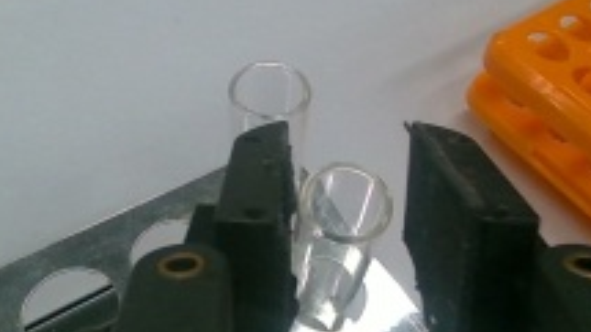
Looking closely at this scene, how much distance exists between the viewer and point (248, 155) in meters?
0.096

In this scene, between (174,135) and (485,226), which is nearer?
(485,226)

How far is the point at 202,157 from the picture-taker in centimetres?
23.6

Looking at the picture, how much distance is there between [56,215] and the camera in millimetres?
211

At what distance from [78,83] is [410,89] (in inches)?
5.81

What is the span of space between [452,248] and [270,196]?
0.087ft

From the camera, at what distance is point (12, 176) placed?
0.218 metres

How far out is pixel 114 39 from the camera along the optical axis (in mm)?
270

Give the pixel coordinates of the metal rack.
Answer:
(119, 270)

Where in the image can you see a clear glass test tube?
(339, 240)

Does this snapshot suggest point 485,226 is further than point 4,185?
No

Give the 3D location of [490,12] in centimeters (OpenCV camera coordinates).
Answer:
(10.5, -8.3, 32.1)

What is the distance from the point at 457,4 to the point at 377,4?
1.77 inches

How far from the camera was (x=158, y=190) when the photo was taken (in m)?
0.223

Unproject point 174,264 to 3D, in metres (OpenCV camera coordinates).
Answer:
(-0.015, 0.012, 0.075)

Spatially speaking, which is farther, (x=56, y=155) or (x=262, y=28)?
(x=262, y=28)

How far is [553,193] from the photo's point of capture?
247 mm

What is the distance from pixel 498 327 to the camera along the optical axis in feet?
0.265

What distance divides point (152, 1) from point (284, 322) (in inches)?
9.53
